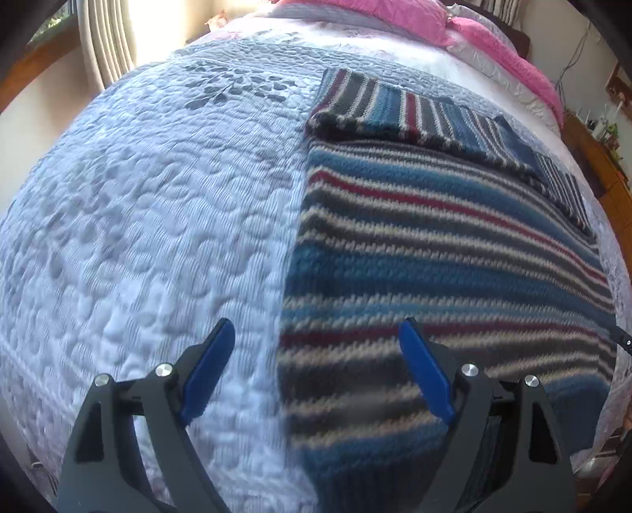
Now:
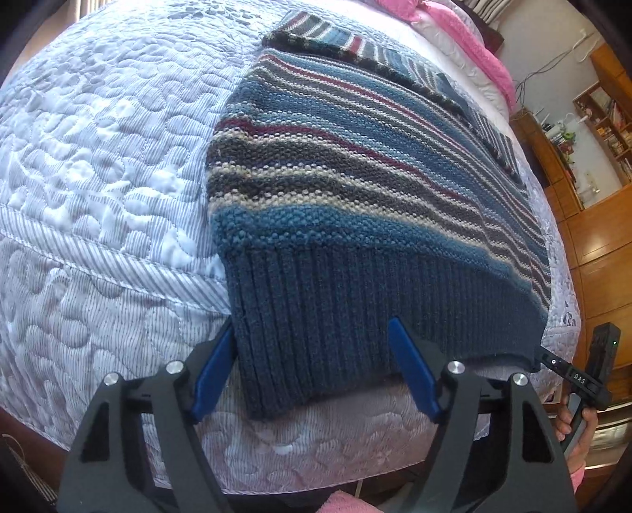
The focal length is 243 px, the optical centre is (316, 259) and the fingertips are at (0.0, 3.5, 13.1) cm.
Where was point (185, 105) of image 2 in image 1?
[233, 283]
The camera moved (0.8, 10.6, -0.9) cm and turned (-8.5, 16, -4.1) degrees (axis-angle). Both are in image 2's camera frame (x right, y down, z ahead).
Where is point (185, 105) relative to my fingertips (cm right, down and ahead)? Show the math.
Match in image 1: (233, 283)
Lens distortion: too large to triangulate
Depth by eye ≈ 13.6 cm
Right of the camera ≈ -10.0 cm
Down from the camera ≈ -11.7 cm
Offset = (right, down, depth) - fingertips = (-10.0, -11.7, 13.6) - (0.0, 3.5, 13.1) = (-10.0, -15.2, 0.5) cm
Would the fingertips close on that exact spot? no
